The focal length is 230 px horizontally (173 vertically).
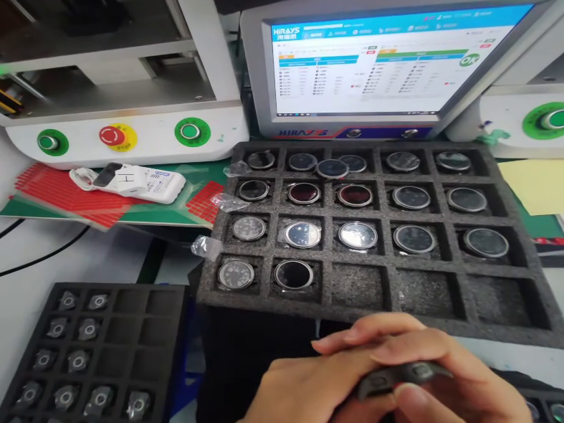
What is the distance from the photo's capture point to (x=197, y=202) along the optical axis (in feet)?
1.18

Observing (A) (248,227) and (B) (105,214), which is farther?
(B) (105,214)

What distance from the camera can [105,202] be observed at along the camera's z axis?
14.32 inches

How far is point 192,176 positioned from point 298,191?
19.2 cm

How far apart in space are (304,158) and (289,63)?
0.15m

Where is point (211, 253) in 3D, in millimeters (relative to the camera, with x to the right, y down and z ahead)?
(-88, 69, 280)

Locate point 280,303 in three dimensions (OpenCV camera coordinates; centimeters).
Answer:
(-0.3, 13.4, 25.8)

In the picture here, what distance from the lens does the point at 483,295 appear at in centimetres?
27.8

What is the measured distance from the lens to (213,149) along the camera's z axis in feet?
1.17

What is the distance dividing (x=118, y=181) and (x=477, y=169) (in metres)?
0.52

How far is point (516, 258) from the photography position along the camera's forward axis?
289mm

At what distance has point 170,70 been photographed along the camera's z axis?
1.199ft

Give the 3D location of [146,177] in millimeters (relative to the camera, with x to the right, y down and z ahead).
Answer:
(-218, -73, 344)

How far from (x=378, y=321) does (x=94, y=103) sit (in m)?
0.57

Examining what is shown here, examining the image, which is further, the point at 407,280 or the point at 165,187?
the point at 165,187

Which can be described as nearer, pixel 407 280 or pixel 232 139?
pixel 407 280

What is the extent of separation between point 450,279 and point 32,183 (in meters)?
0.69

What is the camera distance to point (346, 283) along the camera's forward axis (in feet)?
0.92

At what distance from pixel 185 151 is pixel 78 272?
57.7 centimetres

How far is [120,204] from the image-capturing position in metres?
0.36

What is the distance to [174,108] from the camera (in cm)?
33.2
